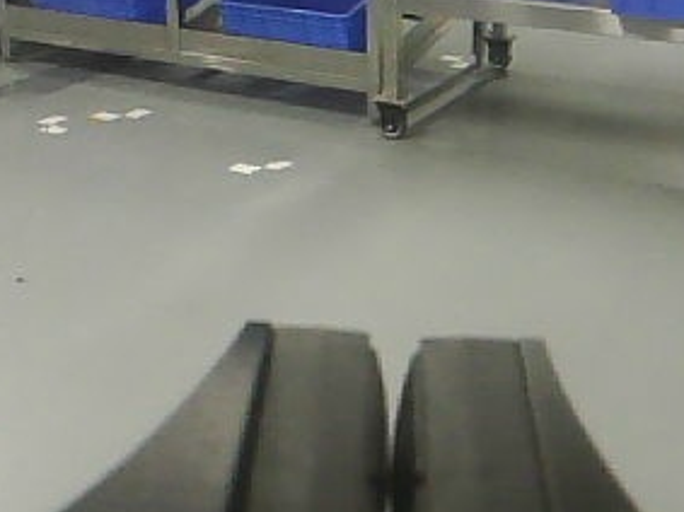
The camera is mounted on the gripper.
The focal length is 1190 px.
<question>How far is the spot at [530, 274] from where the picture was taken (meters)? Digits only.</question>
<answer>2.221</answer>
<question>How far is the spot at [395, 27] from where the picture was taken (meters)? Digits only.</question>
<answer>2.763</answer>
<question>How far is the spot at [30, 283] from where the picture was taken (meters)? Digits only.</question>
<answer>2.223</answer>
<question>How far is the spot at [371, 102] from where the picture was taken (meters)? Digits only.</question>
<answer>2.867</answer>
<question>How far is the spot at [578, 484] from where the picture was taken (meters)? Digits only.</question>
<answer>0.092</answer>
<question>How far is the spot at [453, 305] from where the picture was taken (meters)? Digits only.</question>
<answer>2.115</answer>
